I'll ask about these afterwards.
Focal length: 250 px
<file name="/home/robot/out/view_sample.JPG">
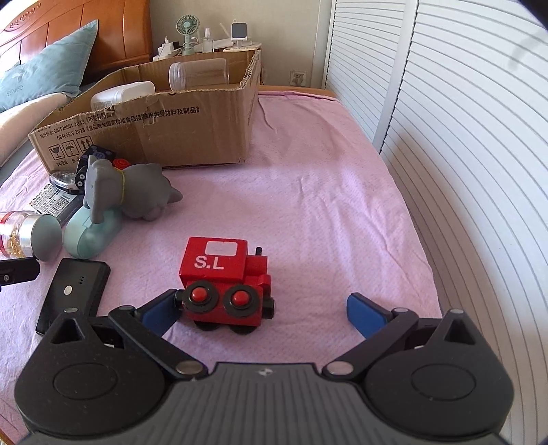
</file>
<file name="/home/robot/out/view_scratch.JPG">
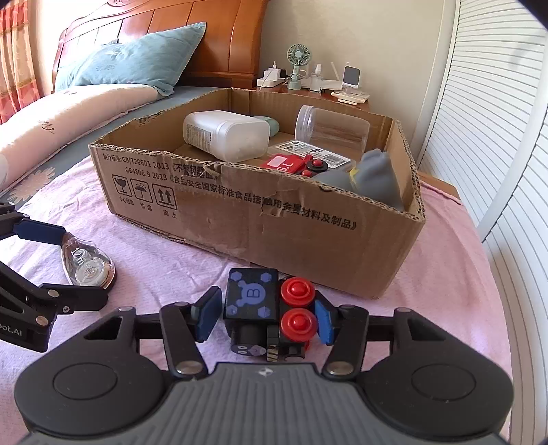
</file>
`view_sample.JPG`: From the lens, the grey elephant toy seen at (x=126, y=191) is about 16.6 cm away.
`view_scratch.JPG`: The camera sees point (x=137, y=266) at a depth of 17.9 cm.
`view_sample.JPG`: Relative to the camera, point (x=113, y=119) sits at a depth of 18.3 cm.
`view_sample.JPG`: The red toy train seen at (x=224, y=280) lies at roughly 13.1 cm from the camera.
